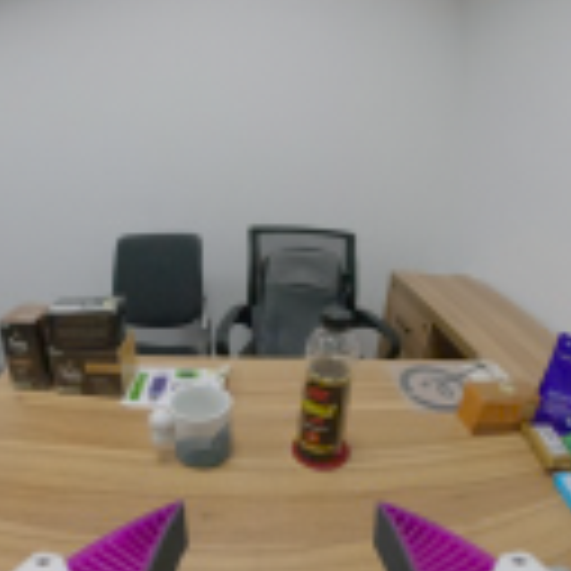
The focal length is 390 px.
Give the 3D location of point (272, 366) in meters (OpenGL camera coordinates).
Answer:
(-0.028, -0.167, -0.807)

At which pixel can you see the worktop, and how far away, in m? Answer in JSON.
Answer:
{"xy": [51, 492], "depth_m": 0.421}

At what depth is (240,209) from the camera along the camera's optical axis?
72.95 inches

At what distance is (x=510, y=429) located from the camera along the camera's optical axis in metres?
0.626

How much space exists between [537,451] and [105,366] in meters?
0.794

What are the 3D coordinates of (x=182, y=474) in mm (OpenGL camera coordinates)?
(-149, -261, -495)

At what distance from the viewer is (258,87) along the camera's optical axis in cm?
167.8

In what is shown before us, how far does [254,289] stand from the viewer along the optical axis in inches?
58.69

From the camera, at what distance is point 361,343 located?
2.093 meters

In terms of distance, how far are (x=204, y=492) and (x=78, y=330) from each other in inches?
13.88

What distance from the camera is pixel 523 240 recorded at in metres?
1.397

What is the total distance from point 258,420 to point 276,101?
154.7cm

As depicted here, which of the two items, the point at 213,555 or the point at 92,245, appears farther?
the point at 92,245

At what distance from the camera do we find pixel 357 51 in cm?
166.5

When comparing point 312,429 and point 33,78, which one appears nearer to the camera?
point 312,429

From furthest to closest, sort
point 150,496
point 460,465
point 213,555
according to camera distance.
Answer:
point 460,465 > point 150,496 > point 213,555

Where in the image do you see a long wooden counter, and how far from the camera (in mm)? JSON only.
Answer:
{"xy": [276, 528], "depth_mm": 419}

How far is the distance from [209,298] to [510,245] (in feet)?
4.757

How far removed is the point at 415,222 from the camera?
197.8 centimetres
